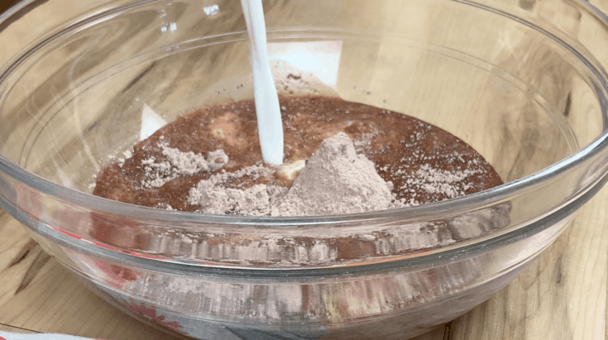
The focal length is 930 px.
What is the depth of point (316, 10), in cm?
47.3
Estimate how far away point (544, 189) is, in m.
0.306
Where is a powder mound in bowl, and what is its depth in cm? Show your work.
Location: (308, 189)
Edges: (188, 202), (381, 179)
Apparent span = √((381 - 188)² + (202 - 179)²) = 194 px
Physical span ≈ 8.0 cm
Distance = focal length · physical span / apparent span = 930 · 8.0 / 194 = 38.4 cm
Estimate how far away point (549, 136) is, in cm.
41.4
